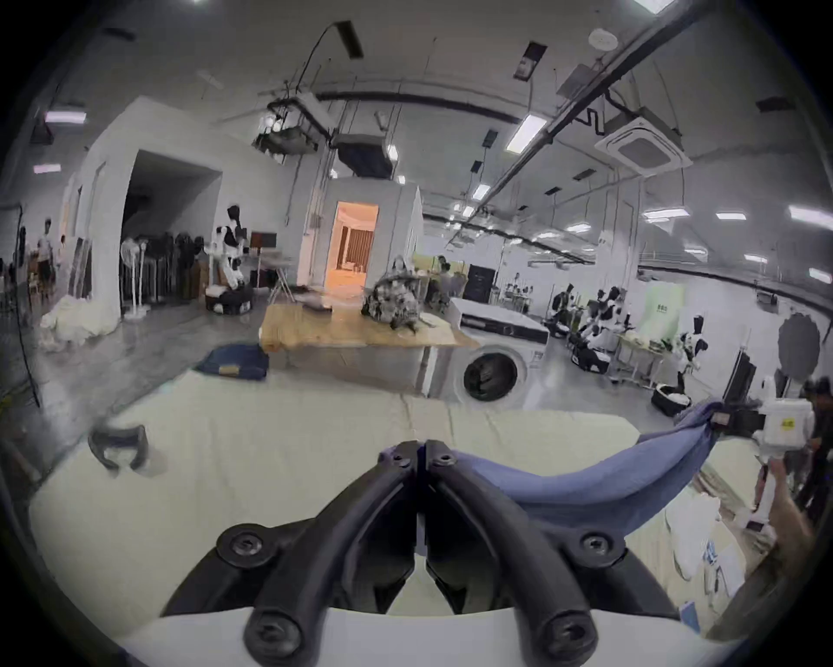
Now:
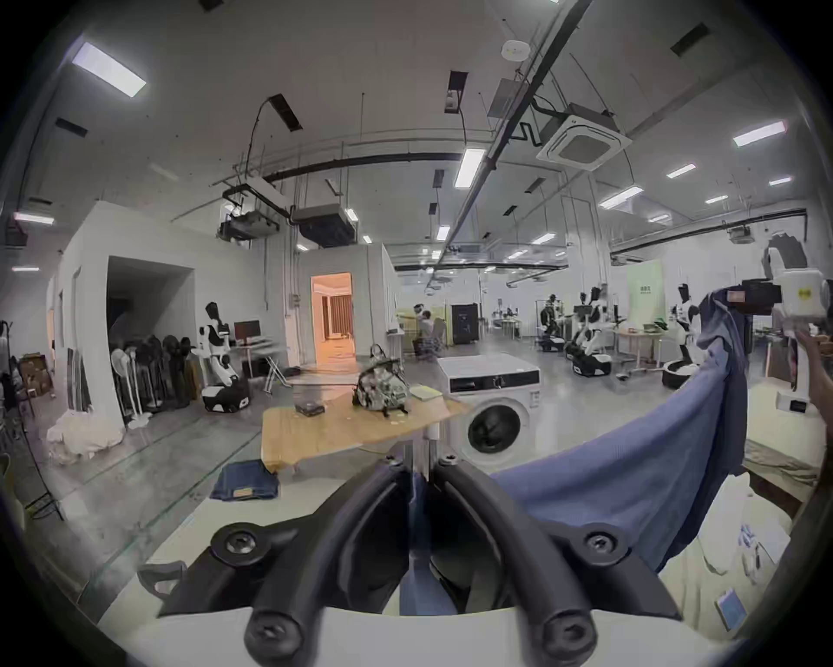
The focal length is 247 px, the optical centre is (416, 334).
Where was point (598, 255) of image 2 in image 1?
[627, 261]
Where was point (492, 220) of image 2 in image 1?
[532, 195]
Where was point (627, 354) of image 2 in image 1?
[625, 364]
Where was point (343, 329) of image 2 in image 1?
[357, 262]
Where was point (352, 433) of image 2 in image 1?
[356, 332]
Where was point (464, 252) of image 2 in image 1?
[496, 216]
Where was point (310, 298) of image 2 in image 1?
[333, 223]
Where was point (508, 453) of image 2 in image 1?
[499, 403]
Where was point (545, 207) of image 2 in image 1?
[588, 198]
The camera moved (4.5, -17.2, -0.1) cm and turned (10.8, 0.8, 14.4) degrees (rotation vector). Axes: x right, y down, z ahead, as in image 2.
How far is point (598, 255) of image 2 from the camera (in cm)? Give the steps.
Same point in image 1: (627, 261)
Lens distortion: too large to triangulate
Depth: about 536.6 cm
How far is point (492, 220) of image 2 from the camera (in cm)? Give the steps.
Same point in image 1: (532, 195)
Lens distortion: too large to triangulate
Depth: about 796.2 cm
